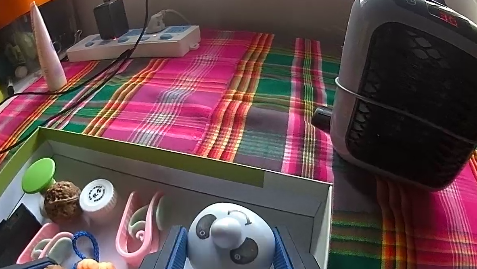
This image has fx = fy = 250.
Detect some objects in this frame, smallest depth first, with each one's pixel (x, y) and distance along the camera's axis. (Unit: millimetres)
pink plastic clip: [48, 231]; 133 mm
green round knob: [38, 176]; 143 mm
white bottle cap: [98, 199]; 144 mm
white cone: [52, 70]; 278 mm
white power strip: [176, 41]; 305 mm

